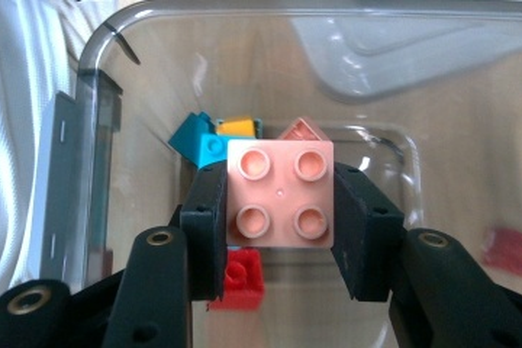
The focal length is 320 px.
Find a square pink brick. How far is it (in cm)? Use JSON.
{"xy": [279, 170], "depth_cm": 10.4}
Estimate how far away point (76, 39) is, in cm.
29.4
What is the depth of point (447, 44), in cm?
28.0
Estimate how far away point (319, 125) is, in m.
0.265
